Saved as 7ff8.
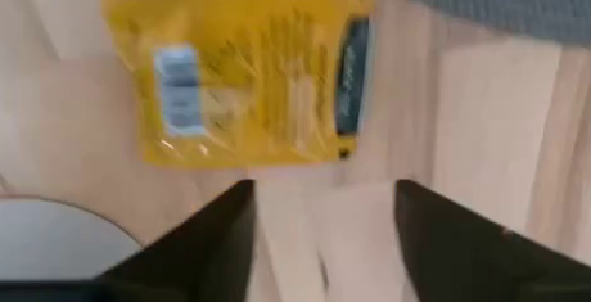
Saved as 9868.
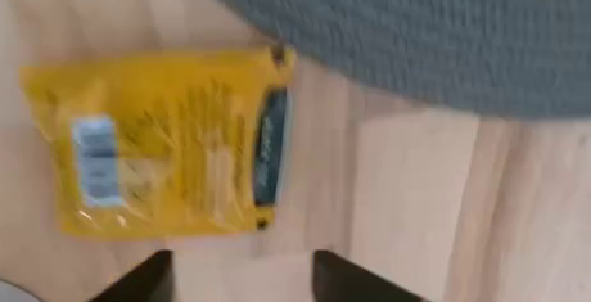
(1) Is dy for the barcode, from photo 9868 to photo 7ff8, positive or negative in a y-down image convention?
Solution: negative
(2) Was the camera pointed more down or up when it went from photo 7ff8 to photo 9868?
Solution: up
